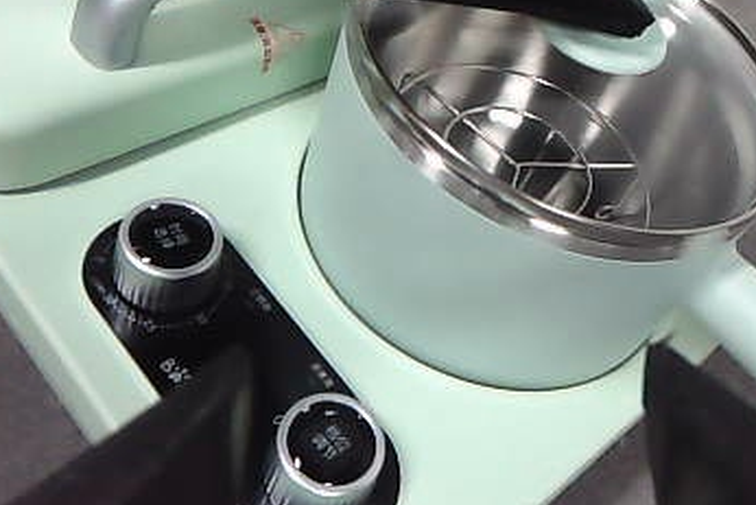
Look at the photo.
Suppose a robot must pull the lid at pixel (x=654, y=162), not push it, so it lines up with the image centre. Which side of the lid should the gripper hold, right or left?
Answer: Left.
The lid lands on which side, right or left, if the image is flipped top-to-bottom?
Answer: Right.
